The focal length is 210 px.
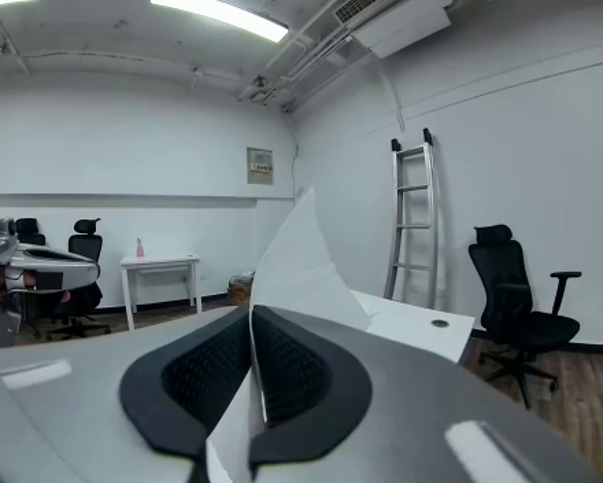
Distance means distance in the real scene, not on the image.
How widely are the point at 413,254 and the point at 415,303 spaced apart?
1.543 ft

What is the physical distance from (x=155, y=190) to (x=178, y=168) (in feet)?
1.20

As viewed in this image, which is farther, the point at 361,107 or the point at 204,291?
the point at 204,291

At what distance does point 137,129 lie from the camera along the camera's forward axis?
1.55 m

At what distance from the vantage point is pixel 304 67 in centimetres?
188.8

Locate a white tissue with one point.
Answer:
[299,261]

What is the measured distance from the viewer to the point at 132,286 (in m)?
1.81

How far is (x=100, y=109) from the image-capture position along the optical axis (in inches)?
48.48

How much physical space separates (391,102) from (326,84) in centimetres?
93.8

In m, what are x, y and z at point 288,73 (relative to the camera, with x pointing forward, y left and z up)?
(1.967, 0.072, 1.976)

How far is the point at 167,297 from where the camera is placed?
6.796ft

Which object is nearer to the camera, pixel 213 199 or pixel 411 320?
pixel 411 320

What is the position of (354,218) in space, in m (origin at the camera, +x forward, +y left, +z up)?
(2.328, -0.597, 0.245)

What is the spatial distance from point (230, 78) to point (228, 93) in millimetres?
419

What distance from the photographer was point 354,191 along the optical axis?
2283 mm

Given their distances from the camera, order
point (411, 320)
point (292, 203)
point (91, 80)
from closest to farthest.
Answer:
1. point (411, 320)
2. point (91, 80)
3. point (292, 203)

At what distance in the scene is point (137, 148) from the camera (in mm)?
1593

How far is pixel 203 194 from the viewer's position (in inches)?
84.70
